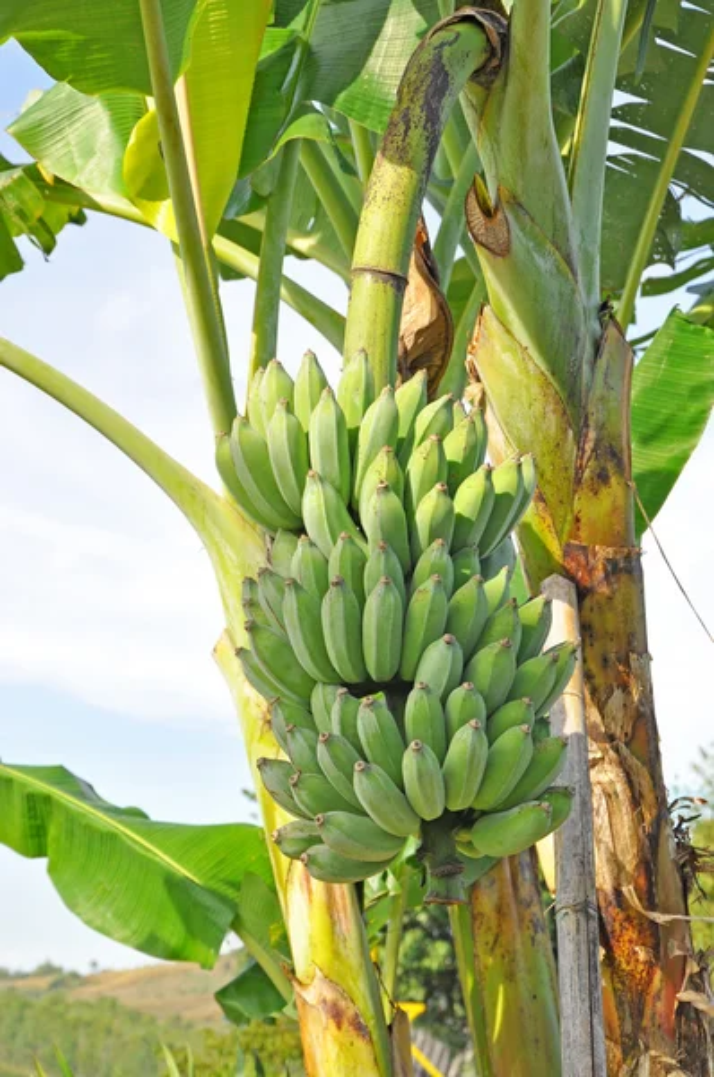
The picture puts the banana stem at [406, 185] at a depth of 6 ft.
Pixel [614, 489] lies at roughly 7 ft from the camera.
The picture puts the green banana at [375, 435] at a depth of 6 ft.
